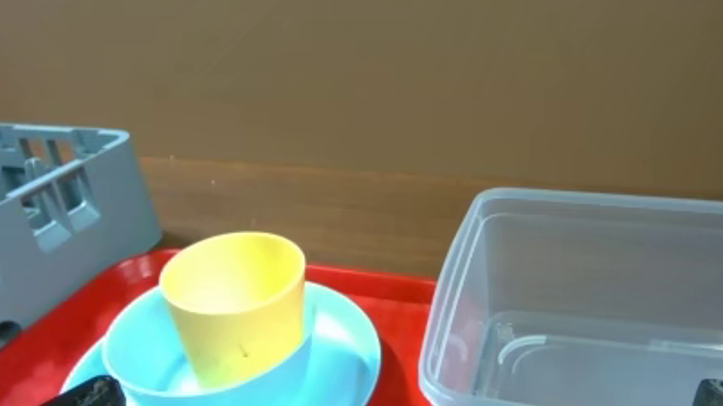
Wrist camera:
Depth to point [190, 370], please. Around 13.6 in
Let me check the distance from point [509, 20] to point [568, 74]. Around 3.0 in
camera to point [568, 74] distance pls Around 21.4 in
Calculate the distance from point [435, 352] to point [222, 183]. Around 18.1 in
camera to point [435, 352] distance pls Around 9.1 in
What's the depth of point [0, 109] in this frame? Around 31.6 in
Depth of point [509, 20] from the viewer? Around 21.3 in
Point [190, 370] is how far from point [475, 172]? Around 14.7 in
